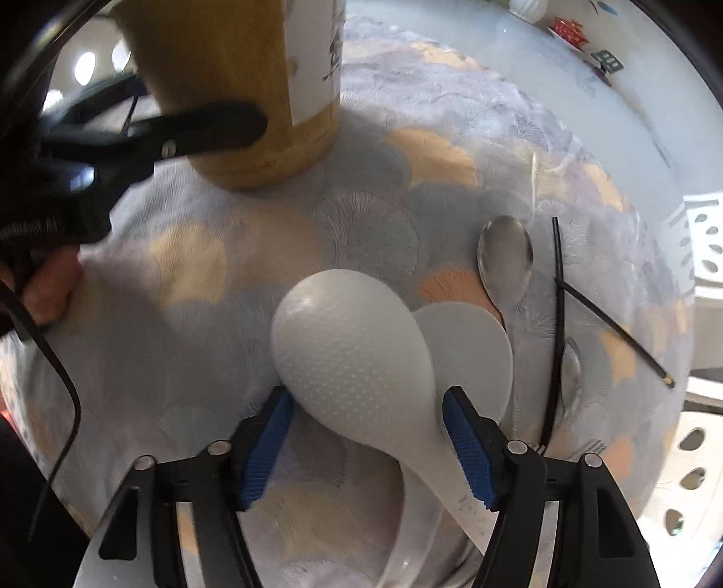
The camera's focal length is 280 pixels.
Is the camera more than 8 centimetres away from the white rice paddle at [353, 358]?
yep

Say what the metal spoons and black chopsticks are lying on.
On the patterned tablecloth

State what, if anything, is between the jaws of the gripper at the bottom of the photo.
The head of a white, dimpled paddle is between the blue-padded jaws.

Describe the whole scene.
A round table is covered with a grey cloth patterned with yellow and orange fan shapes, and white chairs with cut-out holes stand at the right. White serving utensils, metal cutlery and black chopsticks lie on the cloth, with a blue-padded black gripper at the bottom of the view. At the upper left, another black gripper is beside a brownish-yellow container with a white label.

